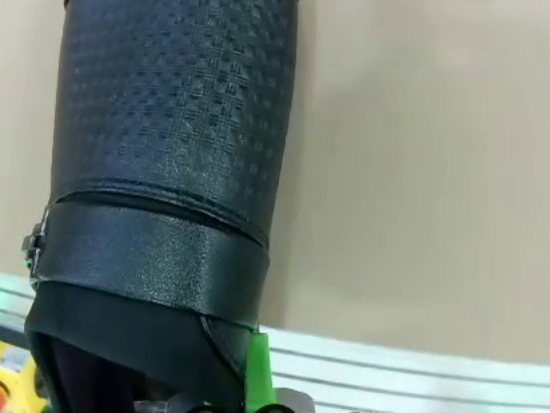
Estimate depth: pixel <521, 86>. around 7 inches
how far between pixel <521, 86> and pixel <195, 52> around 5 inches
I'd like to know how much farther pixel <479, 365> is than pixel <64, 136> from where the camera is. around 11 inches
For this image, determine the depth of pixel <118, 151>. around 4 inches
Distance from camera to pixel <430, 321>: does it exceed 20 inches? (Y/N) N
distance from camera to pixel <195, 52>? around 4 inches
Could you estimate how far pixel <70, 293> is from the camera? around 4 inches
